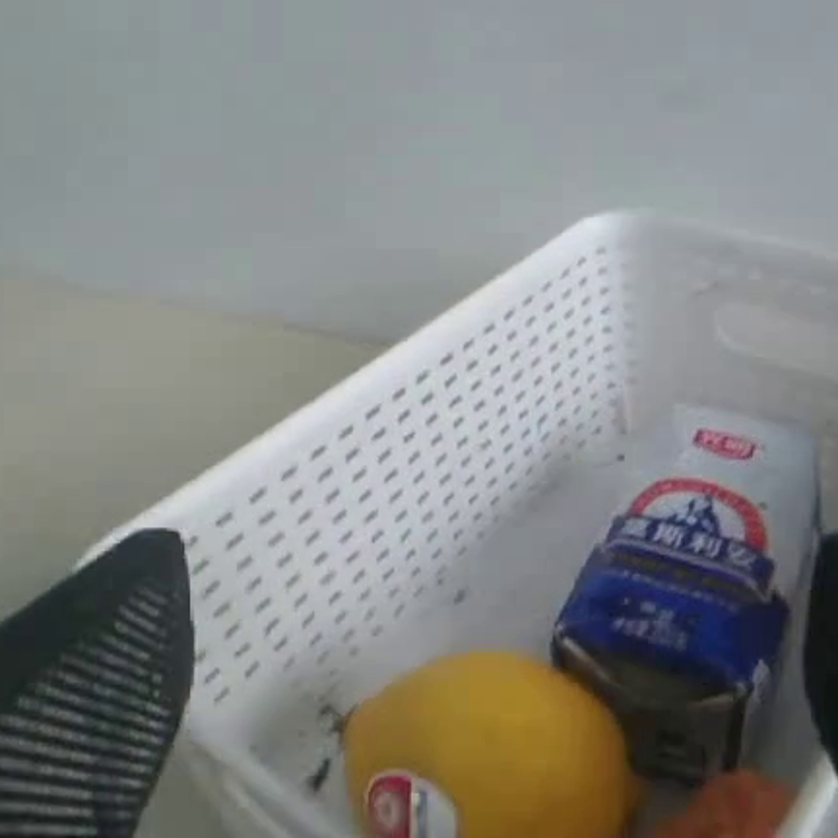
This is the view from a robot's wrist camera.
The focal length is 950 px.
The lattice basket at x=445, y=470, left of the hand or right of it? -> Left
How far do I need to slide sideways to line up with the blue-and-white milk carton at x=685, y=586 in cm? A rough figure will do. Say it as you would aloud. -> Right five centimetres
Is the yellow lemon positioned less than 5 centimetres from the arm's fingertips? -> No
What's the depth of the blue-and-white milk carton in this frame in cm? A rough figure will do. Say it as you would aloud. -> Twenty-three centimetres
